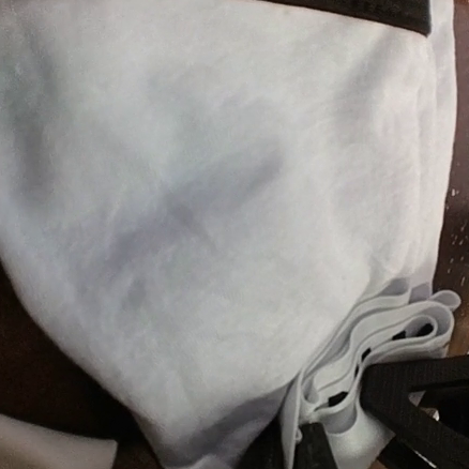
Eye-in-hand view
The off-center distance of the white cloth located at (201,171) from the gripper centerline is 0.016 m to the left.
